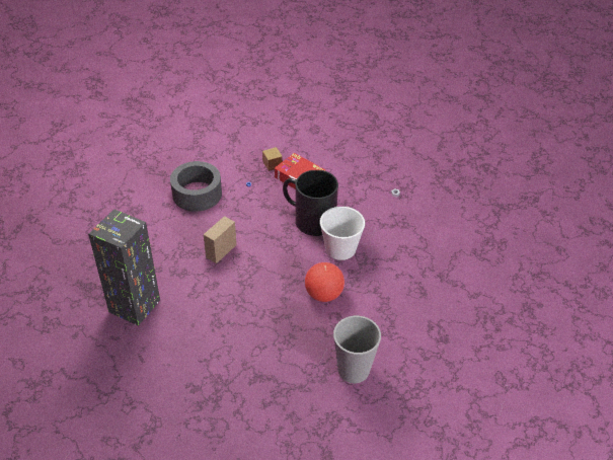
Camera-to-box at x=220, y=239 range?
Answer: I'd estimate 1.59 meters.
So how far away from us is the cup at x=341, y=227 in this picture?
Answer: I'd estimate 1.65 meters.
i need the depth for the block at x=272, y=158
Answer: Looks like 1.79 meters.
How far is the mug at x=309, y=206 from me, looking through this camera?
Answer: 1.62 meters.
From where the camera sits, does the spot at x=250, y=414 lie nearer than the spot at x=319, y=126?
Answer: Yes.
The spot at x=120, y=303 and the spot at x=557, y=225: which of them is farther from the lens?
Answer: The spot at x=557, y=225 is farther.
